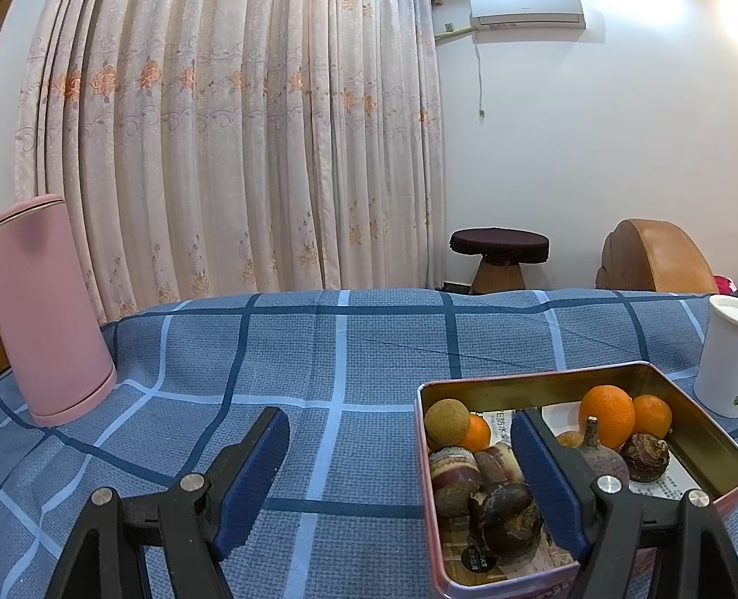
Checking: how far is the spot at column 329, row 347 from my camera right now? Estimated at 32.6 cm.
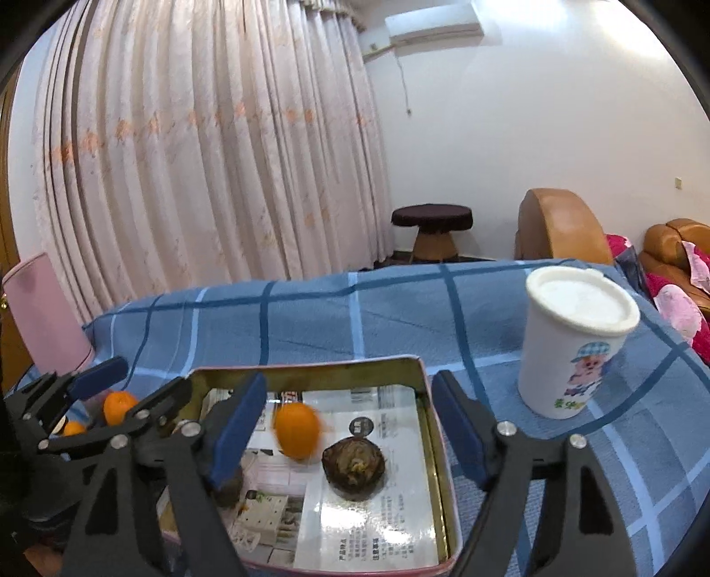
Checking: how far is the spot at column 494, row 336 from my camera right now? Estimated at 24.1 cm.
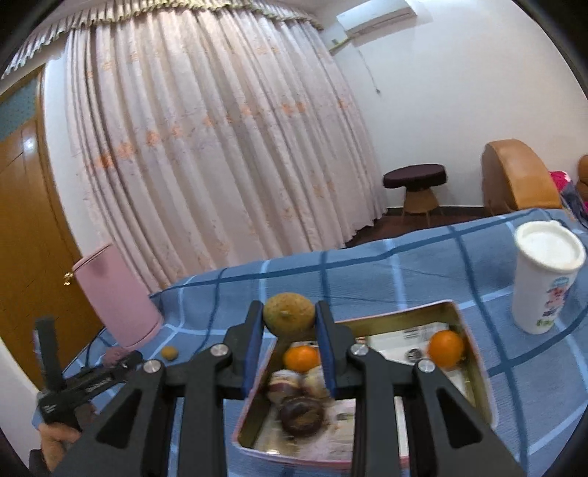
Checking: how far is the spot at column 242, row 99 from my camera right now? Estimated at 114.4 cm.
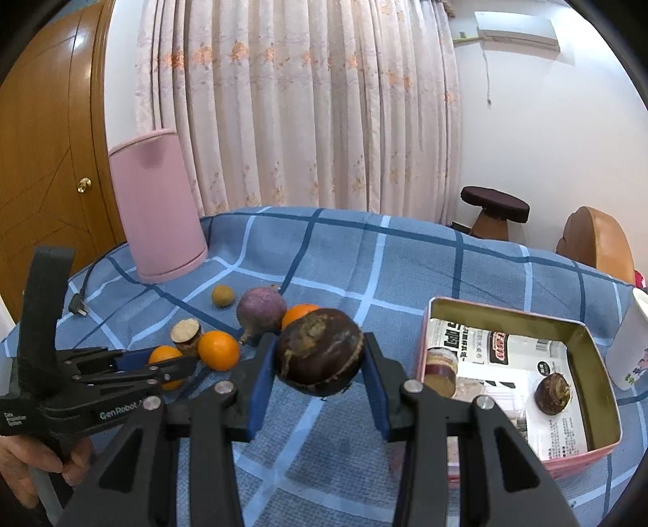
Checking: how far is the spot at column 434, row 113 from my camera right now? Estimated at 152.3 cm.
